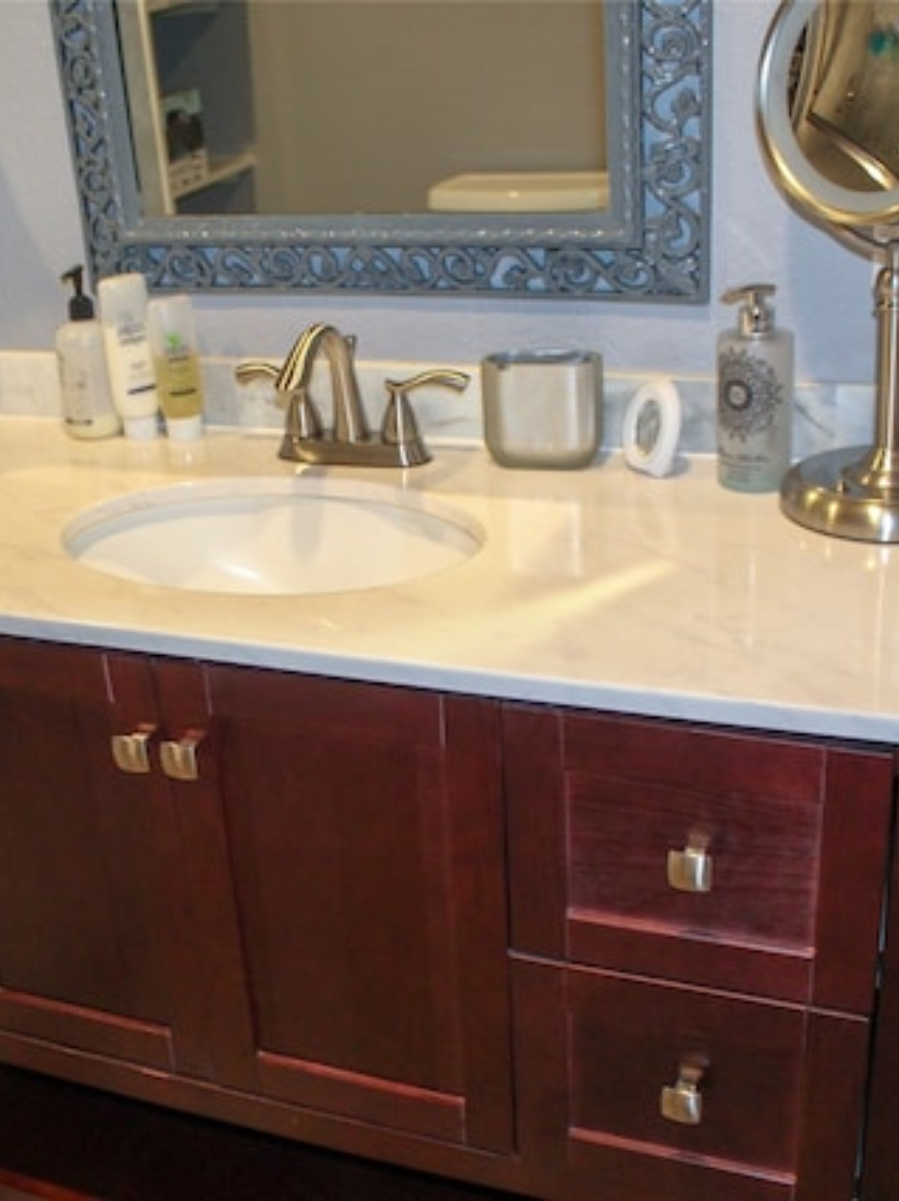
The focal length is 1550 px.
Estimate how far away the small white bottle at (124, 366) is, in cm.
160.8
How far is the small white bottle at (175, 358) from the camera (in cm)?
160.4
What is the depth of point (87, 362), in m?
1.646
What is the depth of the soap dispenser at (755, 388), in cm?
131.6
